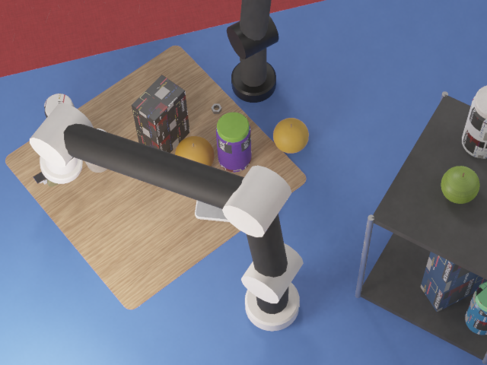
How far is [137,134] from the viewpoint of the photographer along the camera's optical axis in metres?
2.346

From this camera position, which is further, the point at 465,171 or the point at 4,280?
the point at 4,280

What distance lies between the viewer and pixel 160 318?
7.226 ft

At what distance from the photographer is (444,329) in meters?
2.165

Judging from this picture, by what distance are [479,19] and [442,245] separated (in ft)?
2.634

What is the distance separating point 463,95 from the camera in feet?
7.977

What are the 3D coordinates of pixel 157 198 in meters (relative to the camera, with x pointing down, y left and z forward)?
(0.033, 0.174, 2.327)

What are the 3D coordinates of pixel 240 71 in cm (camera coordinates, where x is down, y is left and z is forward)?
(-23.6, 0.7, 243.1)

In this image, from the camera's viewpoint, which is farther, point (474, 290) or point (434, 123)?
point (474, 290)

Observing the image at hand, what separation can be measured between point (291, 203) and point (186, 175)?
46.7cm

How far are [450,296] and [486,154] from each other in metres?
0.317

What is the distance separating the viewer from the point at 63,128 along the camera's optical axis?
2023 millimetres

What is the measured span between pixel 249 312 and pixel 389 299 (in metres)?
0.272

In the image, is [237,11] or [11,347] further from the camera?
[237,11]

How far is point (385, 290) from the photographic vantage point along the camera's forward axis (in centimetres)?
220.5

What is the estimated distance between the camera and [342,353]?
7.093 ft

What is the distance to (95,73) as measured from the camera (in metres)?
2.478

